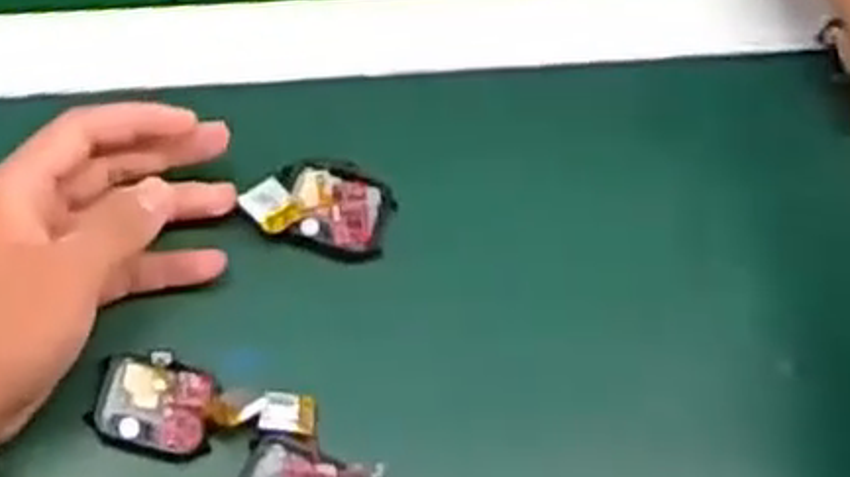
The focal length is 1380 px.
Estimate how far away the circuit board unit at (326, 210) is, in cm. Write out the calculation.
Edges: (238, 196), (382, 242)
Actual span ≈ 6.3 cm
Apparent span = √((382 - 238)² + (242 - 196)²) = 151 px
Depth = focal length × actual span / apparent span = 1380 × 6.3 / 151 = 57.6 cm
